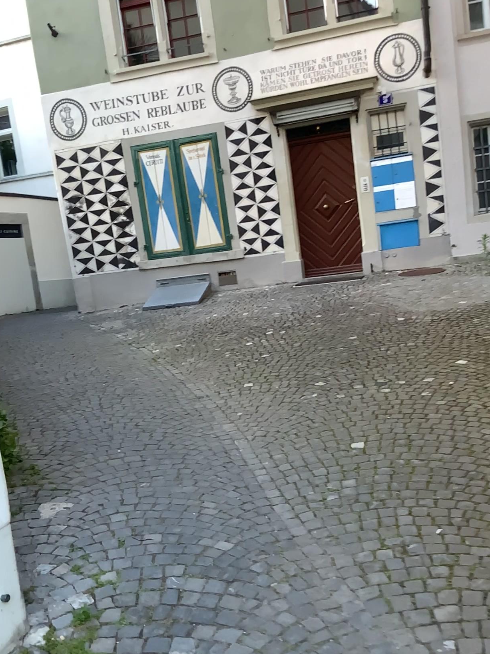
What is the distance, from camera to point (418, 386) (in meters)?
4.24

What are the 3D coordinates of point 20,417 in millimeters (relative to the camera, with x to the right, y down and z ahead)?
(-1668, 671, 4747)

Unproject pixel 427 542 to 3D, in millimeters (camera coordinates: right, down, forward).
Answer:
(713, 843, 2468)

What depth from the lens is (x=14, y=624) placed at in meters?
2.03

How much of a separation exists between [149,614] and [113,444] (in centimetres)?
189

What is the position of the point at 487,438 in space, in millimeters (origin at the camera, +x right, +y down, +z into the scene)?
(1266, 581, 3305)

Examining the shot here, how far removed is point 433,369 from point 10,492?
2880 mm

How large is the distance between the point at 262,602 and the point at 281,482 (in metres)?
1.02

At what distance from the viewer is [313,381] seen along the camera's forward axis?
15.8 ft

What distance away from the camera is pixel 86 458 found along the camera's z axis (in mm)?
3751

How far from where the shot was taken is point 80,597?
2315 mm

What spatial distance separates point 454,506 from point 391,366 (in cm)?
213

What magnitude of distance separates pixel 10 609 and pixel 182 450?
1.83 m

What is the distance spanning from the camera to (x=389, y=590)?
2.22 m

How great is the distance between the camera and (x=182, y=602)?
2.25 meters

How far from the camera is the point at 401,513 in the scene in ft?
8.95

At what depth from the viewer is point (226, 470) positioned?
3.45 meters
